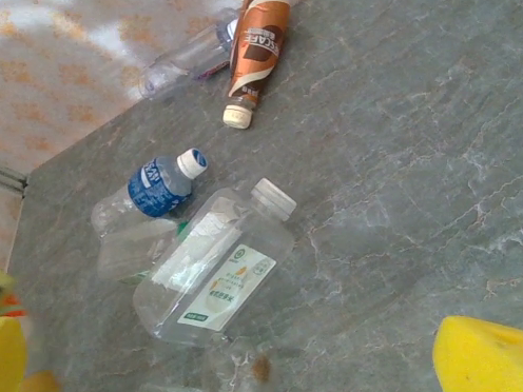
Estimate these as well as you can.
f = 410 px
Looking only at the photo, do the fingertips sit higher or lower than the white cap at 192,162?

lower

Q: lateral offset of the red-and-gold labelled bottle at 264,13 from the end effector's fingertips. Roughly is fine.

4 centimetres to the right

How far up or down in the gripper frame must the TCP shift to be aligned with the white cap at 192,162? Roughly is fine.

11 centimetres down

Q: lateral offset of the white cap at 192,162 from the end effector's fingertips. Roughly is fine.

4 centimetres to the left

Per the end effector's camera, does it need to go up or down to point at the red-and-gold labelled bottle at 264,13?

up

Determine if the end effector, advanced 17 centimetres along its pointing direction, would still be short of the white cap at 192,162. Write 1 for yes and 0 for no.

1

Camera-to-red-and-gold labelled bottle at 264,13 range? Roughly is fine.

48 centimetres

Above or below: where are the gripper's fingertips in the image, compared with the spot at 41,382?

above

